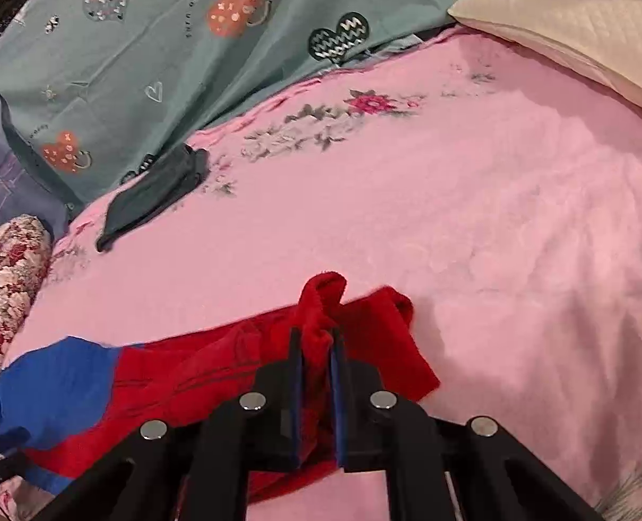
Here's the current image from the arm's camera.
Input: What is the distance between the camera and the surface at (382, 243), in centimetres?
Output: 23.9
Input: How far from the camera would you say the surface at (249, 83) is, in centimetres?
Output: 62.2
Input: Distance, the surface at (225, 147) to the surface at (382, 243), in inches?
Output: 17.3
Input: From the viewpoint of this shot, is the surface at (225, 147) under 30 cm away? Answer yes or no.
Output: No
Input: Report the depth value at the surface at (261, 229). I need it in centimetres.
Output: 32.5
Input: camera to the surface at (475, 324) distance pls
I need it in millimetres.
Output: 159
